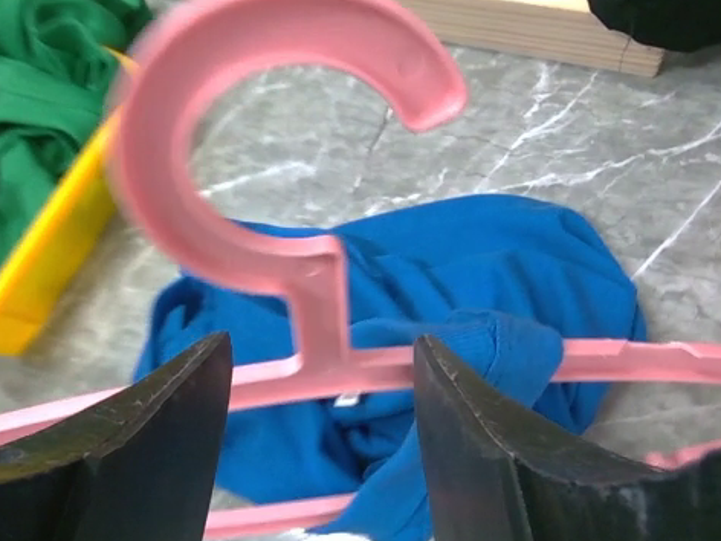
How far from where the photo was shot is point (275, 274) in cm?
15.3

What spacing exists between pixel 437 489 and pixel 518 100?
33.2 cm

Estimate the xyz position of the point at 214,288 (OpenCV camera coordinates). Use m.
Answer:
(-0.084, 0.010, 0.343)

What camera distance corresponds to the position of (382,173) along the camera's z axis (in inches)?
16.00

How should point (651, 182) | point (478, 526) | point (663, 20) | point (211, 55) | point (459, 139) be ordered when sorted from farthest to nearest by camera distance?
point (459, 139) → point (651, 182) → point (663, 20) → point (211, 55) → point (478, 526)

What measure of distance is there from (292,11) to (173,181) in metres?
0.043

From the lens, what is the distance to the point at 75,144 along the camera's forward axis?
416 mm

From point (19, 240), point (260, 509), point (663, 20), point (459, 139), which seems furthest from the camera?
point (19, 240)

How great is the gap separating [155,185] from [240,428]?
0.700ft

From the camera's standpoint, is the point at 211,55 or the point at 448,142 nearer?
the point at 211,55

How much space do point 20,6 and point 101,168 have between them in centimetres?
15.2

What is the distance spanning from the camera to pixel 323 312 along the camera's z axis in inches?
6.60

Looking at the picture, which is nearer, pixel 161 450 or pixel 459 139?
pixel 161 450

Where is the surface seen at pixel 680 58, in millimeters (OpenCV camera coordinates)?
(196, -130, 372)

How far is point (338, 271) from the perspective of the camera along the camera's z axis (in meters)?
0.159

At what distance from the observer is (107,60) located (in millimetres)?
400

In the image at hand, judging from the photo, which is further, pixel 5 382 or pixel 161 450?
pixel 5 382

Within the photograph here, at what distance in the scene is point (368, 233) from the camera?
1.288 ft

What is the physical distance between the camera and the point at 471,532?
3.26 inches

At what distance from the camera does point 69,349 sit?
0.438m

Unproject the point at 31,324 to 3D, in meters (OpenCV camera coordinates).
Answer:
(-0.247, 0.041, 0.440)

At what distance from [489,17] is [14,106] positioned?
0.329 meters

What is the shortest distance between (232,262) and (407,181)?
26.7cm
